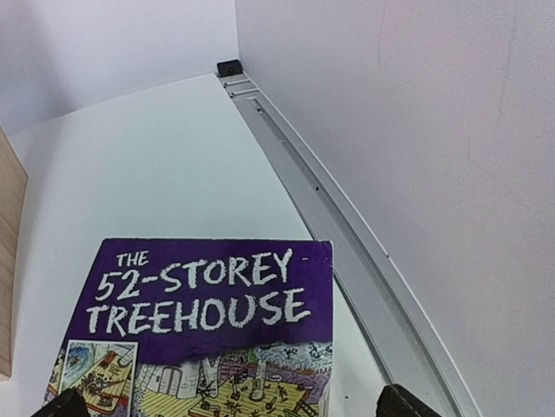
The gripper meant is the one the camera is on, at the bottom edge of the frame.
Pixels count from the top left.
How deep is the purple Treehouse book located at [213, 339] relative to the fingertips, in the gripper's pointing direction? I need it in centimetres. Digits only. 5.3
